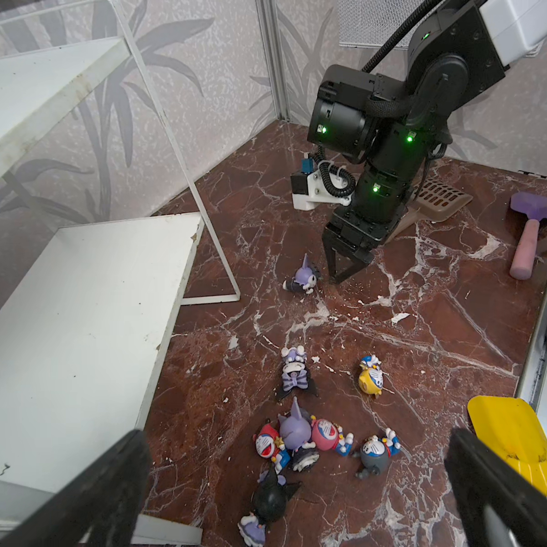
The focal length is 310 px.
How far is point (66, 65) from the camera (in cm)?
21.7
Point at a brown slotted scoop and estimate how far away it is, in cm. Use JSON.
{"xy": [440, 200], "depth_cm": 55.0}
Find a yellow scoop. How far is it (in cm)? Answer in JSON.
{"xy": [504, 418], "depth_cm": 32.9}
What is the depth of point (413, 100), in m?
0.267
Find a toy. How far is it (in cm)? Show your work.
Position in the image: (370, 380)
Edge pixels: (370, 356), (370, 394)
Size in the image = 394 - 356 = 38 px
Physical size ≈ 4.4 cm
Distance = focal length × physical size / size in the image = 310 × 4.4 / 38 = 35.9 cm
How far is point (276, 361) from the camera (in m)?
0.425
